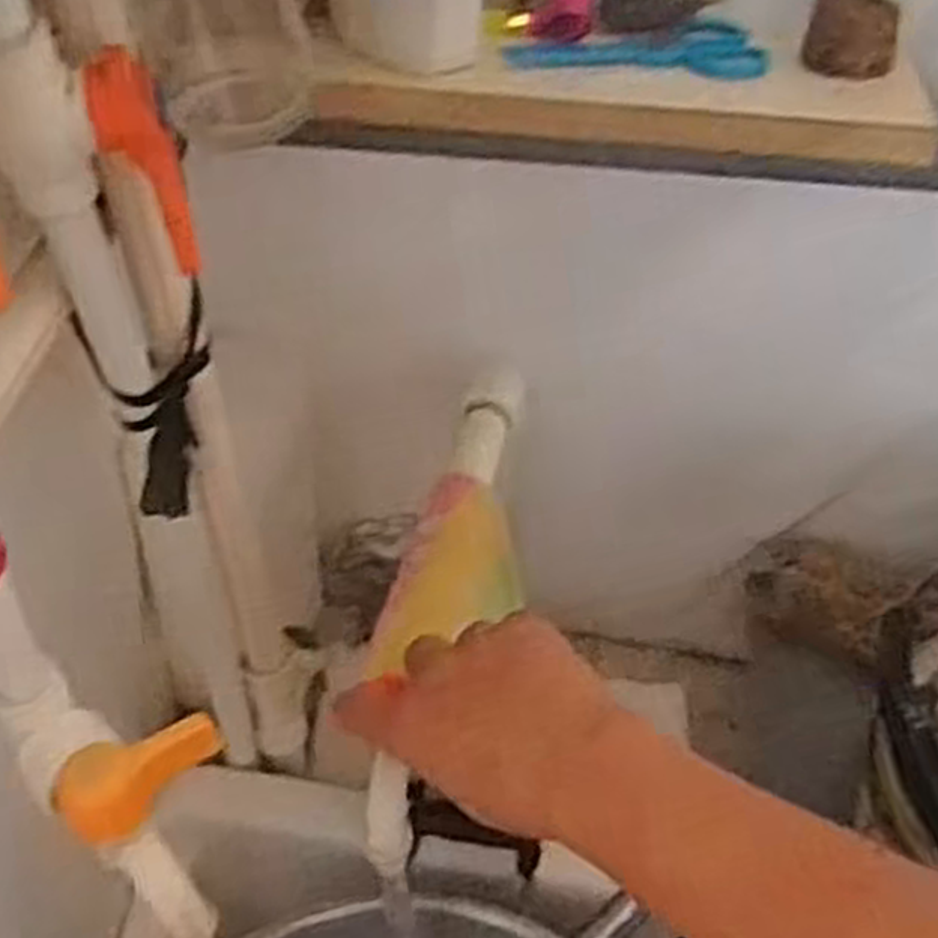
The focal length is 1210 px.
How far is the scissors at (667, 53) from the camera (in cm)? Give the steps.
Edges: (503, 44), (769, 60)
Physical size across the view ~ 12.5 cm
Apparent size = sqrt((769 - 503)**2 + (60 - 44)**2) = 266 px
Distance from the camera = focal length * physical size / apparent size = 1210 * 12.5 / 266 = 56.9 cm
